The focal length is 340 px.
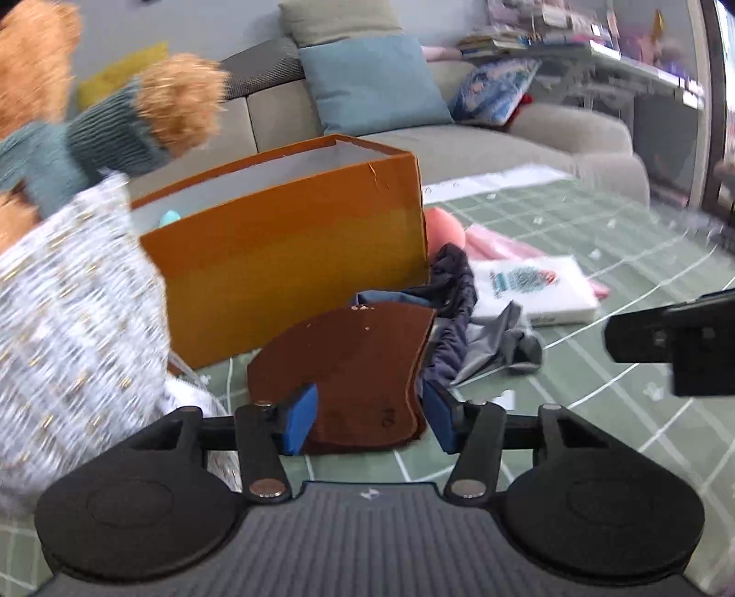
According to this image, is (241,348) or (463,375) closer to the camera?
(463,375)

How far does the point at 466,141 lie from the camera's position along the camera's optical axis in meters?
0.720

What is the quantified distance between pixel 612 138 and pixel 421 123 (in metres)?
0.592

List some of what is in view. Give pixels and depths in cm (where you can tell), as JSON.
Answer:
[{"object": "orange box", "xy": [294, 257], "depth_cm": 22.3}, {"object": "teddy bear", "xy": [92, 129]}]

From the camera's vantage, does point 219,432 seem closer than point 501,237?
Yes

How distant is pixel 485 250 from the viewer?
1.011 feet

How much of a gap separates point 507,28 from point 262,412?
1634 millimetres

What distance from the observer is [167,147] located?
0.320 ft

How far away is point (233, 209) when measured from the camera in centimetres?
19.1

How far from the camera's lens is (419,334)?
17.8 cm

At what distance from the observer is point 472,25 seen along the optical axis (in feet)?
3.638

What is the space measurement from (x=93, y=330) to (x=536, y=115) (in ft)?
3.617

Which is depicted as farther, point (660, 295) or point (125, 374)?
point (660, 295)

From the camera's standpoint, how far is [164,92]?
0.084 metres

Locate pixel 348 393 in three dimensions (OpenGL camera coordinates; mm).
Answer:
(-10, -45, -175)

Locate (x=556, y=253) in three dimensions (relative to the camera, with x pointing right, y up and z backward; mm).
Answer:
(184, 52, -297)

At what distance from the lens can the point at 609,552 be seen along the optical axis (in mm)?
33

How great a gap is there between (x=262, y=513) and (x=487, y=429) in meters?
0.057
